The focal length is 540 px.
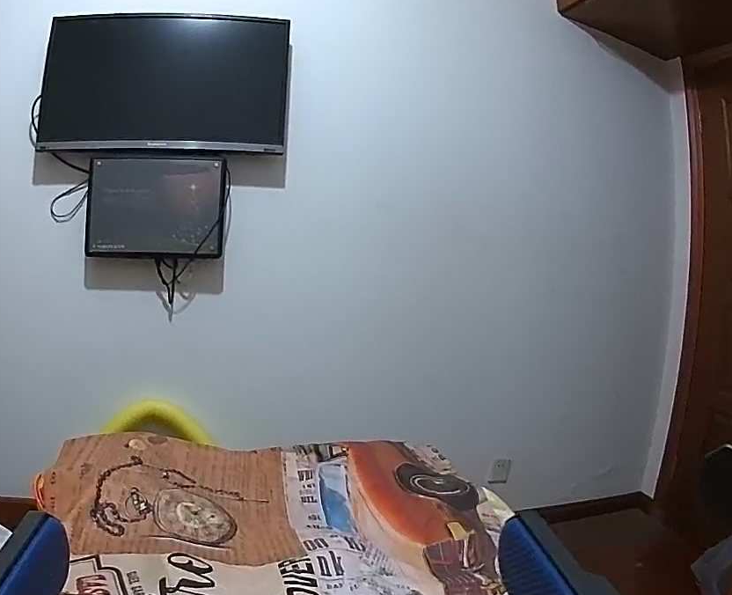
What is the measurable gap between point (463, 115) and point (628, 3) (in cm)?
85.2

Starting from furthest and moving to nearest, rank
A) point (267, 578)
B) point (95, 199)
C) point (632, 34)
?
1. point (632, 34)
2. point (95, 199)
3. point (267, 578)

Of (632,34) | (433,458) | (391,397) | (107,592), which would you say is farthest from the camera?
(632,34)

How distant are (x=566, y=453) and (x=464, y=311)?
2.530 feet

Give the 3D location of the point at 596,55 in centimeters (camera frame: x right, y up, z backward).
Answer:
(98.7, 102.1, -196.0)

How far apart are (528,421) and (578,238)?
2.330 feet

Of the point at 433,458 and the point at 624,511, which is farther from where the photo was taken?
the point at 624,511

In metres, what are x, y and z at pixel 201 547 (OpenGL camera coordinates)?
(-0.216, -0.336, -0.649)

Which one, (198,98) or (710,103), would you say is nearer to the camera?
(198,98)

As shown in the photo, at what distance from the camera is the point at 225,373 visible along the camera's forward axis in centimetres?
158.4

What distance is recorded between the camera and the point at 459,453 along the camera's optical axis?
6.097 feet

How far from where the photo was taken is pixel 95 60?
4.390 feet

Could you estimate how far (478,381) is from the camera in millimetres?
1854

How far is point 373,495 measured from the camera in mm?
903

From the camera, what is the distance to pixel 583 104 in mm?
1938

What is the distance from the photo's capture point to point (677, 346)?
208.0cm

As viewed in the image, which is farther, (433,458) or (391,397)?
(391,397)

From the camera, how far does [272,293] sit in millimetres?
1612

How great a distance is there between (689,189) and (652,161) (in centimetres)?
20.8

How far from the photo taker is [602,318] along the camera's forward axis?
2.014 metres

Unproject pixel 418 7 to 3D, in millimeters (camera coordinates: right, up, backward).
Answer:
(215, 1023, -1710)

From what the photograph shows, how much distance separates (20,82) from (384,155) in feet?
3.866

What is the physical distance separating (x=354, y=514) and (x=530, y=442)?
128.1cm
